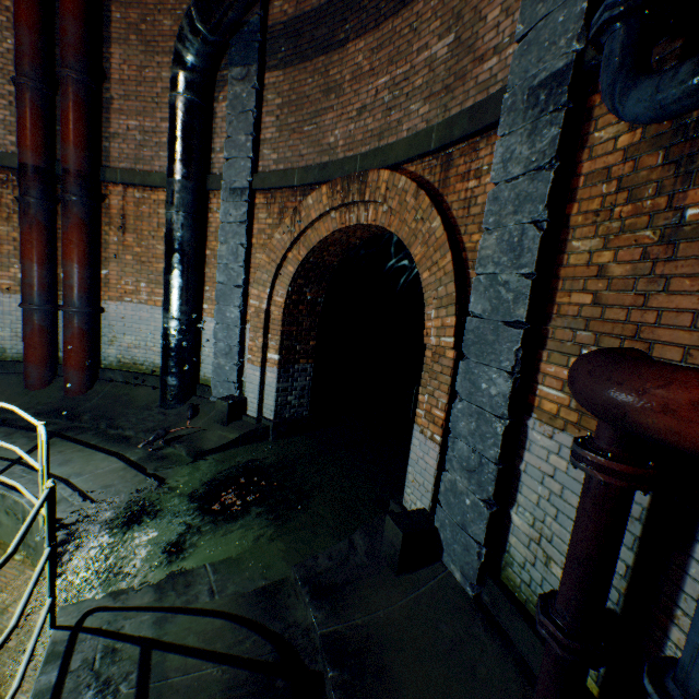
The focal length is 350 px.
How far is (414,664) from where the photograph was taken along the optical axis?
2719mm

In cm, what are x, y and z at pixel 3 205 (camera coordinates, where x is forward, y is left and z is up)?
(712, 704, 293)

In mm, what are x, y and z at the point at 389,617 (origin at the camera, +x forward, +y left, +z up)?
(3102, -354, -2379)

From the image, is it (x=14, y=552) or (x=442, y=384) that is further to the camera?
(x=442, y=384)

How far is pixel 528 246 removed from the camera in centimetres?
269

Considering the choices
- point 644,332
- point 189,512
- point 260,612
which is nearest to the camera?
point 644,332

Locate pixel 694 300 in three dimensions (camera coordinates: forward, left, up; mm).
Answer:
(1801, -1775, 250)

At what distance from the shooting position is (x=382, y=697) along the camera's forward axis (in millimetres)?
2514

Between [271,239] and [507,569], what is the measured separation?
18.9 ft

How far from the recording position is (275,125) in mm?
6230

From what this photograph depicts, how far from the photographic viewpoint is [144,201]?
24.0ft

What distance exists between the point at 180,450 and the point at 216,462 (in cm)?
66

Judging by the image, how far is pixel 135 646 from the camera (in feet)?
9.15

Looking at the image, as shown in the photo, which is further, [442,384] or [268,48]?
[268,48]

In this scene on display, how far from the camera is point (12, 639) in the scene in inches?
204

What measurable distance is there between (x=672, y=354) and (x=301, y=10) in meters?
7.28

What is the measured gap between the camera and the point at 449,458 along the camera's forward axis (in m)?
3.44

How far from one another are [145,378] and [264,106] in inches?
238

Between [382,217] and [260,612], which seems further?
[382,217]

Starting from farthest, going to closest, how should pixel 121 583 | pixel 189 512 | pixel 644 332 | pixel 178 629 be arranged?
pixel 189 512
pixel 121 583
pixel 178 629
pixel 644 332

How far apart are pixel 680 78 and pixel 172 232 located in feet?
23.1

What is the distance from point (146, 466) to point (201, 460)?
779 mm

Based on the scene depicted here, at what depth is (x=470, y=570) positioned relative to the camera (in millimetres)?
3092
